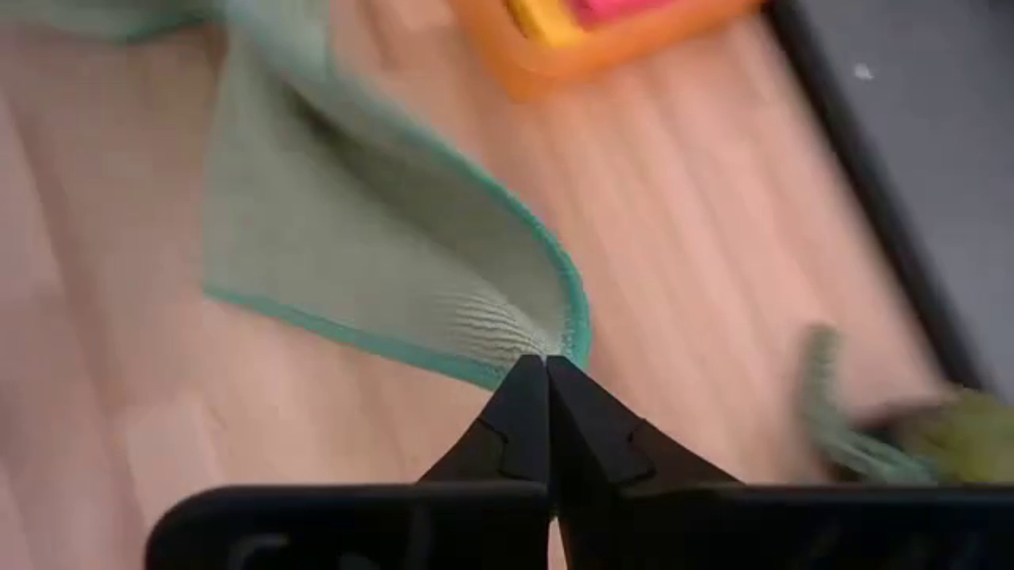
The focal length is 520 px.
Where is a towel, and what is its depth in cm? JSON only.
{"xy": [374, 244], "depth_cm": 30.8}
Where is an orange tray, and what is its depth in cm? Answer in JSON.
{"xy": [533, 68], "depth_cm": 34.9}
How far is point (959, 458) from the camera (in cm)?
28.9
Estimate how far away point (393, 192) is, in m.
0.328
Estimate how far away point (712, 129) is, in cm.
38.9
